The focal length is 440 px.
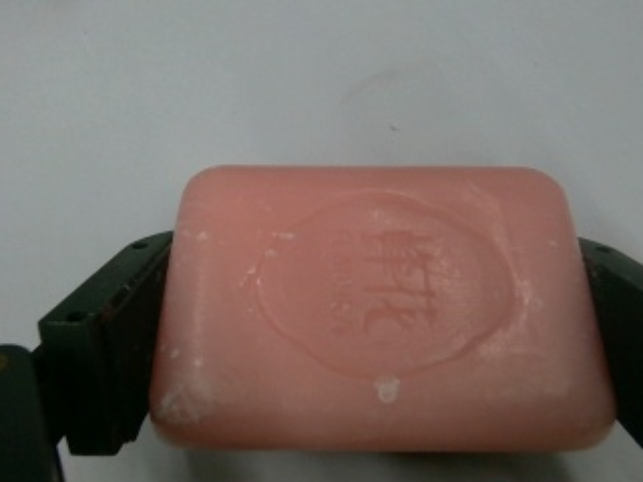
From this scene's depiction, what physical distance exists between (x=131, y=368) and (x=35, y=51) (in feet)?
0.401

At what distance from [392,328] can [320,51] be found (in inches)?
3.98

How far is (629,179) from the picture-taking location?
11.8cm

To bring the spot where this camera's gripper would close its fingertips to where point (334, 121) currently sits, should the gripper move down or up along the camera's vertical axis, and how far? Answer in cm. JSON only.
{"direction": "up", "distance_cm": 4.1}

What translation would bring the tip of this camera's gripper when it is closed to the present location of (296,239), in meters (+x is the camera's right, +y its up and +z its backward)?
(-0.015, 0.007, 0.035)

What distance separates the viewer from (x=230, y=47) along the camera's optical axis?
5.49 inches

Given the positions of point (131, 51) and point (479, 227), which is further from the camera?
point (131, 51)

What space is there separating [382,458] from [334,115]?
9.1 cm

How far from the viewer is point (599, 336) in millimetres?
75

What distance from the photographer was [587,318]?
75 mm

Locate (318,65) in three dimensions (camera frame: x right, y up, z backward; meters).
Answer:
(-0.001, 0.055, -0.136)

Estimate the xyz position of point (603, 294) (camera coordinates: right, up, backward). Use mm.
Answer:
(50, -9, -76)

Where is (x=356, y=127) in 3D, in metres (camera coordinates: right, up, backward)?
(0.010, 0.033, -0.126)

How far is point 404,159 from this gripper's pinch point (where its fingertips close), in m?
0.033

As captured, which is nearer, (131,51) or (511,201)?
(511,201)

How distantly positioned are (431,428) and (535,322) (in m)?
0.025

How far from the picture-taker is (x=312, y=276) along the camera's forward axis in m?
0.075

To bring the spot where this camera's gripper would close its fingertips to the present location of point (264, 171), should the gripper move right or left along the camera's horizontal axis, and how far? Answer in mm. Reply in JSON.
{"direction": "left", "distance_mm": 21}

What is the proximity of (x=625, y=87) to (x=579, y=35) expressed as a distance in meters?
0.024

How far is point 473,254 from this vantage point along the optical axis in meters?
0.076

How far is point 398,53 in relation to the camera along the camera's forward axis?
0.138 metres

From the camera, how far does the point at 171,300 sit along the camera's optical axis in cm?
7.6

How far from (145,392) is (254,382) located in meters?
0.022

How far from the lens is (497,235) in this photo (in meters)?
0.077
